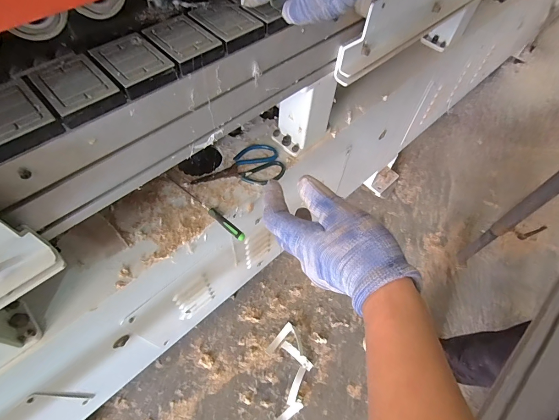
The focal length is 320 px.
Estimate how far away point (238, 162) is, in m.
0.658
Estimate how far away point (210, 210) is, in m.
0.605
